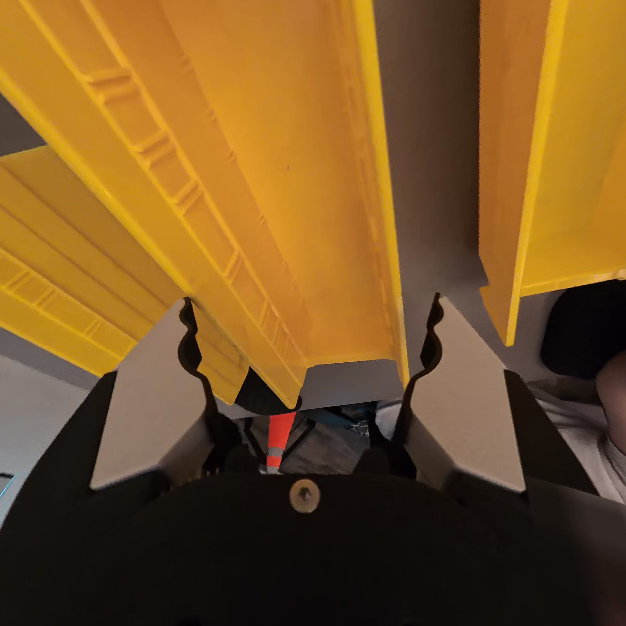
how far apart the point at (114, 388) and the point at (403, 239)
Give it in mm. The 3D distance between the point at (114, 388) and the point at (403, 239) comes to 235 mm.
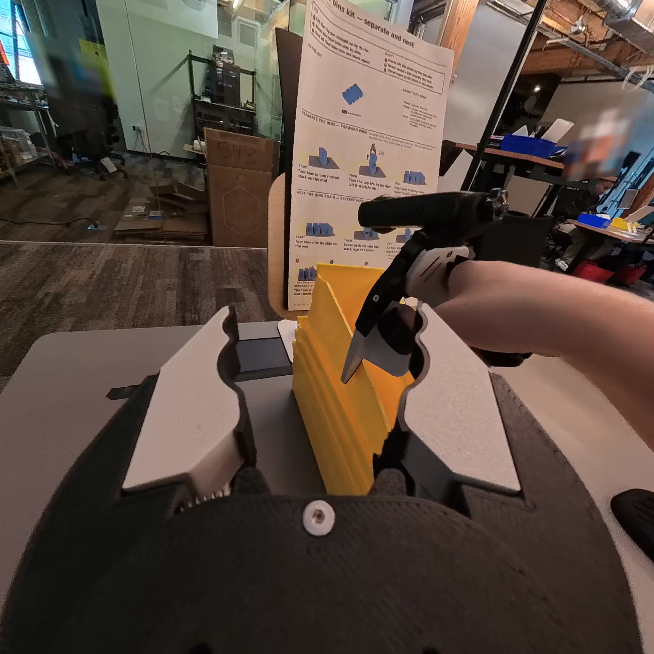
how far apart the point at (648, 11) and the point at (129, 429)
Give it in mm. The 3D distance between the point at (648, 11) and the point at (129, 429) comes to 5801 mm.
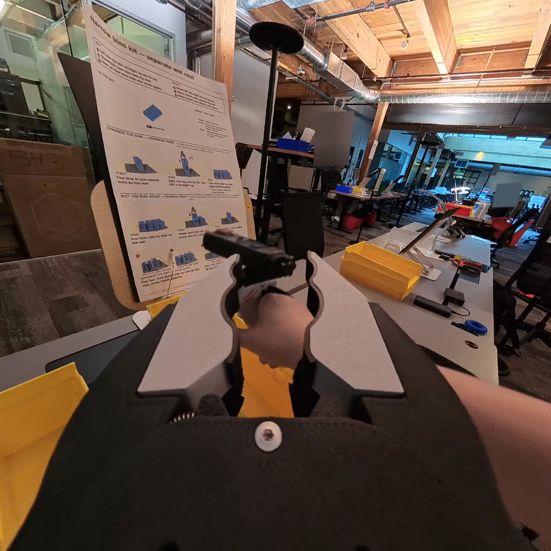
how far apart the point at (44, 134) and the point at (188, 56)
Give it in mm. The 3D distance between the point at (44, 134) and the point at (188, 56) comes to 3299 mm.
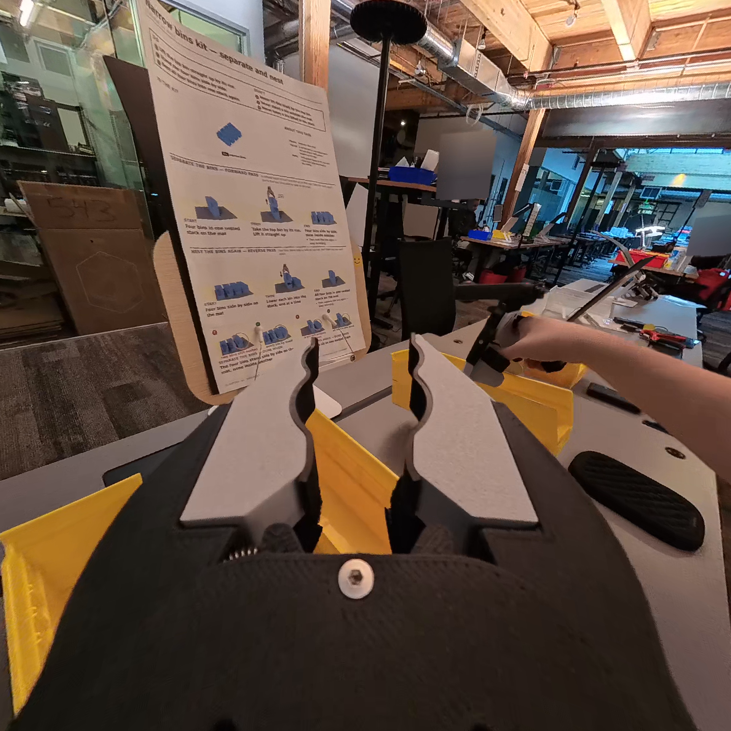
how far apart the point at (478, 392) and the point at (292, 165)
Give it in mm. The 3D distance between the point at (478, 392) and the point at (292, 165) comes to 509 mm.
